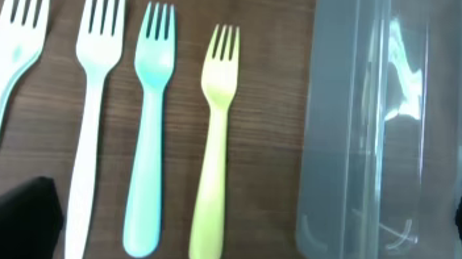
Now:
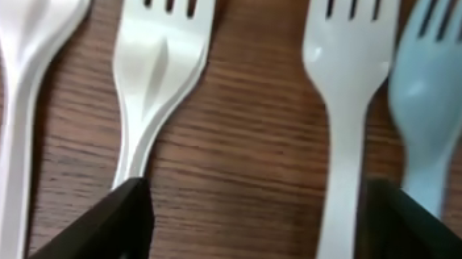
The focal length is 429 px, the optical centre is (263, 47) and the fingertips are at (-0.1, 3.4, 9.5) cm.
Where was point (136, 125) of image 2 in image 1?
[2, 81]
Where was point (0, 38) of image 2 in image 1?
out of view
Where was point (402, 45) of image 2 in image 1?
[139, 41]
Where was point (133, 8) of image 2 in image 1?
[3, 23]
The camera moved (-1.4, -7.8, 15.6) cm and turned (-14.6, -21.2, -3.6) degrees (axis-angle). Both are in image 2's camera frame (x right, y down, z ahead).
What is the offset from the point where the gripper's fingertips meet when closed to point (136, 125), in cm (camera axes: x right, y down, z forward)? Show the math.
Same point in image 1: (2, 81)
Lens distortion: small
Corrected for the turn = (2, 81) rotated by (14.6, 21.2, 3.6) degrees = (187, -37)
Parallax in y = -37 − 125 = -162 px
Pixels from centre = -37 − 47 = -84 px
Depth = (focal length × move down − pixels from centre × move ahead) / parallax = (429 × (-7.8) − (-84) × 15.6) / (-162) = (-3346.2 − (-1310.4)) / (-162) = -2035.8 / (-162) = 12.6 cm
Right of the camera = (x − centre x) × depth / focal length = (136 − 263) × 12.6 / 429 = -3.7 cm
Down from the camera = (y − centre y) × depth / focal length = (125 − 47) × 12.6 / 429 = 2.3 cm
From the fingertips = (right, down, depth) − fingertips = (-3.7, 2.3, 12.6) − (-0.1, 3.4, 9.5) = (-3.6, -1.1, 3.1) cm
Between the fingers? no
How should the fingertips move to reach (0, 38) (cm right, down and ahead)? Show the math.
Same point in image 1: out of view, so can't triangulate
Estimated depth ≈ 12.1 cm
Right of the camera = (x − centre x) × depth / focal length = (0 − 263) × 12.1 / 429 = -7.4 cm
Down from the camera = (y − centre y) × depth / focal length = (38 − 47) × 12.1 / 429 = -0.3 cm
From the fingertips = (right, down, depth) − fingertips = (-7.4, -0.3, 12.1) − (-0.1, 3.4, 9.5) = (-7.3, -3.7, 2.6) cm
Between the fingers? no
